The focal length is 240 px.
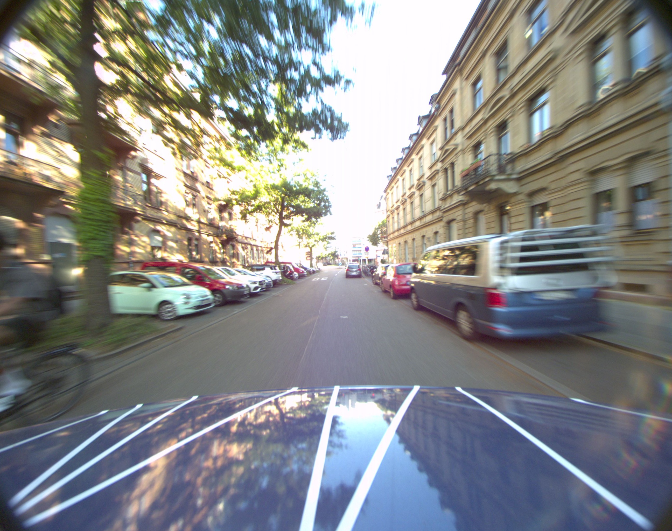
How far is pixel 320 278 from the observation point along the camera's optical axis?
86.9 ft

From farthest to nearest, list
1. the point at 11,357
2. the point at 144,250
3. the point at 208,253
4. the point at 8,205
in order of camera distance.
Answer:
the point at 208,253 > the point at 144,250 > the point at 8,205 > the point at 11,357

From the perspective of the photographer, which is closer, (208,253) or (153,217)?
(153,217)

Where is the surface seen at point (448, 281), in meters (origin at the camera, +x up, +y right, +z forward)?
(-0.29, 2.37, 5.03)

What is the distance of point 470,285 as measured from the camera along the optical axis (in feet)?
13.7

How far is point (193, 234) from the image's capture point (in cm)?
1957

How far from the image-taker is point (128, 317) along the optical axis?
702 cm

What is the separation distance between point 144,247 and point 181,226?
403cm

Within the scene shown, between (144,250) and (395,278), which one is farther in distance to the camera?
(144,250)

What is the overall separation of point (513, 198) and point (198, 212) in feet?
73.1

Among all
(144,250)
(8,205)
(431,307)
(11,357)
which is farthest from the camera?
(144,250)

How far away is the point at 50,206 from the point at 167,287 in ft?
21.9

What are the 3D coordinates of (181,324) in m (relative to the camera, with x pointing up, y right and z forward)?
(-1.72, -4.76, 7.20)

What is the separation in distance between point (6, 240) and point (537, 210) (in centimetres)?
2069

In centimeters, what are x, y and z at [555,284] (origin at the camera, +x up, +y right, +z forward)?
(-23, 316, 342)

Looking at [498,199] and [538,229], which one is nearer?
[538,229]

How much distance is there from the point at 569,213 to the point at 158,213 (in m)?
21.4

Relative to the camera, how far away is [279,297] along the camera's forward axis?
42.2ft

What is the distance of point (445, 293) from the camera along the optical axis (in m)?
5.02

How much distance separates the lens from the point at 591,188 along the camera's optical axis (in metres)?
7.17

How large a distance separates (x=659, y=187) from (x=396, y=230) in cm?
2593

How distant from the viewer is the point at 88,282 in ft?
15.7

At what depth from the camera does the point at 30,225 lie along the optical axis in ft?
30.6
